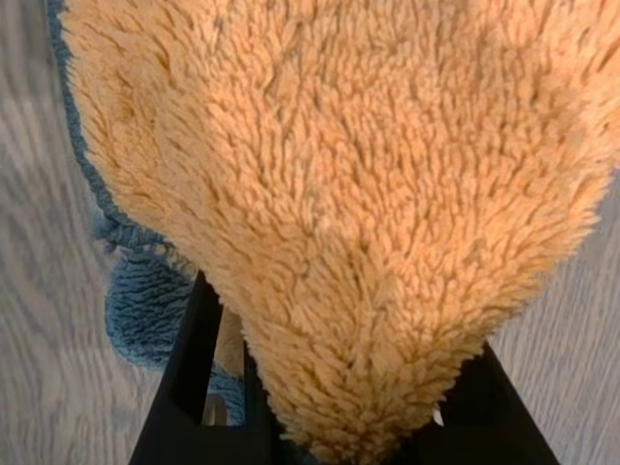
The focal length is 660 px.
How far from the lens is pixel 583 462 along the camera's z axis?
430 millimetres

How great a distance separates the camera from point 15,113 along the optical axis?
22.7 cm

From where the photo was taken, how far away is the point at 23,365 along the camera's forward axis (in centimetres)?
29.2

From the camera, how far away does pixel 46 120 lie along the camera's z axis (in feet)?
0.757

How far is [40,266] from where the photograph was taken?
26.4 cm

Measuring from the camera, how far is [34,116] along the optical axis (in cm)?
22.9

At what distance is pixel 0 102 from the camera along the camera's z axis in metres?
0.224

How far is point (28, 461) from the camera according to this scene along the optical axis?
32.8 centimetres
